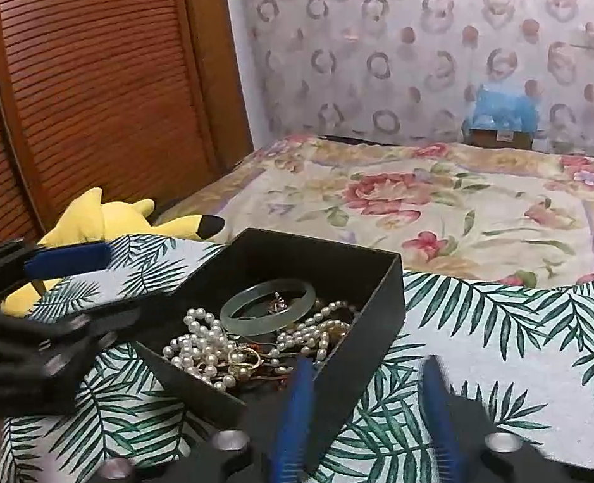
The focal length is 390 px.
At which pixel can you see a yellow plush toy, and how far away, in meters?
[116, 225], 0.746 meters

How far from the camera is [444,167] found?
1169mm

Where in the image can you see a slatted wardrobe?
[52,35]

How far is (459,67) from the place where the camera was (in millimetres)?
1708

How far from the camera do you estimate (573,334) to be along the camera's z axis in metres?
0.206

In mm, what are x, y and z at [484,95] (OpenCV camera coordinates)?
(909, -762, 1709)

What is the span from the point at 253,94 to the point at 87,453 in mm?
2385

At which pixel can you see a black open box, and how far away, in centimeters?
(362, 345), 20.2 centimeters

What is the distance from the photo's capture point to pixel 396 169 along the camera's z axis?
1225 millimetres

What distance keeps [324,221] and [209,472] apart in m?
0.955

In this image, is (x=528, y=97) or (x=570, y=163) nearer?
(x=570, y=163)

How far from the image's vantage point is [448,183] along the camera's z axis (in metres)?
1.078

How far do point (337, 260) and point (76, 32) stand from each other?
108.1 cm

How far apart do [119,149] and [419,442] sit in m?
1.159

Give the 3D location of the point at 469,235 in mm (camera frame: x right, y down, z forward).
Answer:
(389, -17, 828)

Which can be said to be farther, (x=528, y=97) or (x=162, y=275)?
(x=528, y=97)

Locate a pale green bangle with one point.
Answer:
(271, 310)

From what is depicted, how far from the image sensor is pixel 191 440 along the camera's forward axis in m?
0.214

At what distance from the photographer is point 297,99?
2.222 meters

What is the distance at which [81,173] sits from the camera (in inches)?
38.47

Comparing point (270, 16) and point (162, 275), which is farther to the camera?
point (270, 16)
